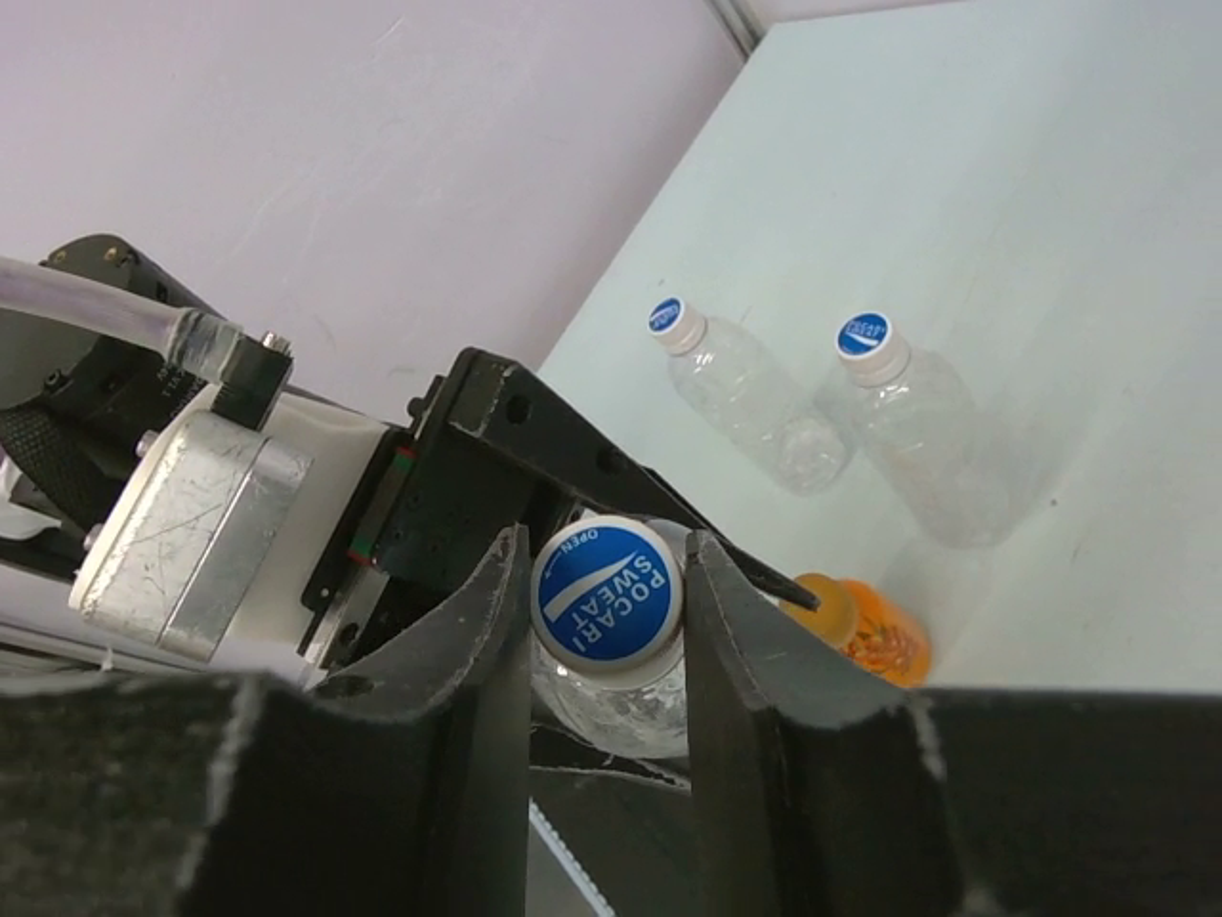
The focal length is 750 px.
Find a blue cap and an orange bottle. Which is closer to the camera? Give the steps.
Blue cap: pixel (606, 591), depth ≈ 13.0 cm
Orange bottle: pixel (863, 633), depth ≈ 42.3 cm
Depths: 13.0 < 42.3
Closer: blue cap
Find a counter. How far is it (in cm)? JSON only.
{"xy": [1032, 230], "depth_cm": 56.6}
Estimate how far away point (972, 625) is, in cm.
47.0
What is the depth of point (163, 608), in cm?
13.1
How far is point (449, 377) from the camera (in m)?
0.18
